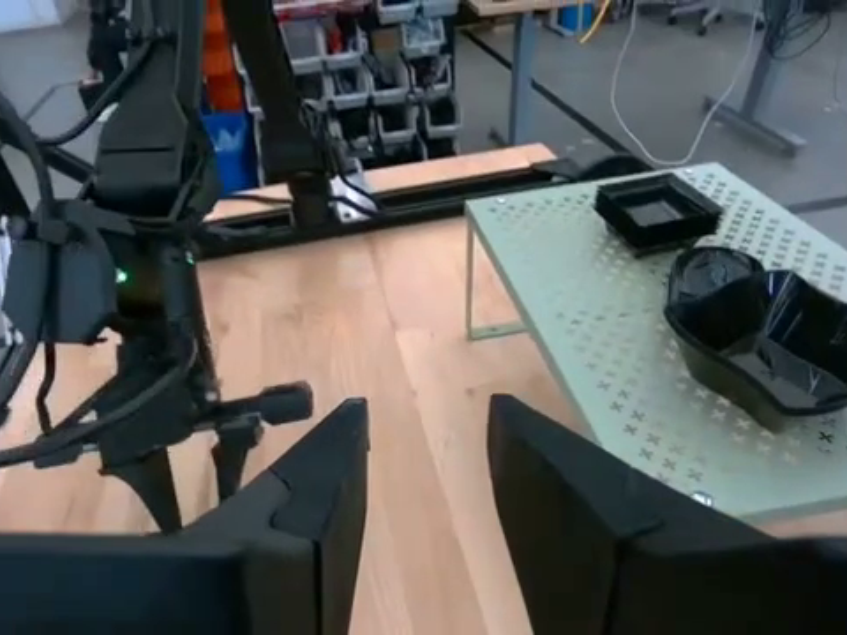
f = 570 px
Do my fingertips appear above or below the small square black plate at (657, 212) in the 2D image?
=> In the 2D image, the fingertips are below the small square black plate at (657, 212).
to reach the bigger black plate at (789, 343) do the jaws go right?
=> Yes.
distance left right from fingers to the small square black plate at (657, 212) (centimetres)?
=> 19.4 centimetres to the right to line up with the small square black plate at (657, 212).
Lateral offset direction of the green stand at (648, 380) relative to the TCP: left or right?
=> Right, no doubt.
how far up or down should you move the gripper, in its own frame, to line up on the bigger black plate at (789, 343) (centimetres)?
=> The gripper's vertical error to the bigger black plate at (789, 343), expressed in its own frame, is 6.8 centimetres down.
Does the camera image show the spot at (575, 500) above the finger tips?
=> No.
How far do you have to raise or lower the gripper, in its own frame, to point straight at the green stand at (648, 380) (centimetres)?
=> The TCP, moving up or down in the gripper's frame to center on the green stand at (648, 380), needs to go 8.8 centimetres down.
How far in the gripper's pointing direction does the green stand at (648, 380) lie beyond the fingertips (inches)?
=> 7.5 inches or so.
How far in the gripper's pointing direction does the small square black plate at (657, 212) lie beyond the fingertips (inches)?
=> Roughly 12.0 inches.
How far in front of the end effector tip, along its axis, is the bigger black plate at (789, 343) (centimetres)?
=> It's 19.7 centimetres.
